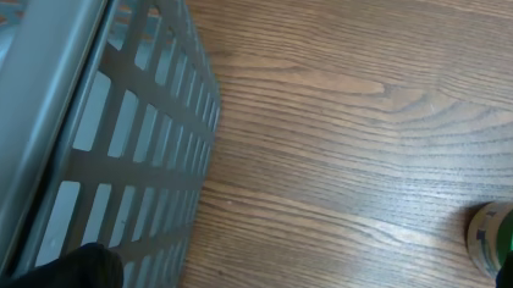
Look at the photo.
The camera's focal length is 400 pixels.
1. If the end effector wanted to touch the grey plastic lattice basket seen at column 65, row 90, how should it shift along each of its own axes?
Left by 5.0 cm; up by 4.2 cm; forward by 0.8 cm
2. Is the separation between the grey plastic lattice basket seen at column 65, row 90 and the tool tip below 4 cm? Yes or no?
No
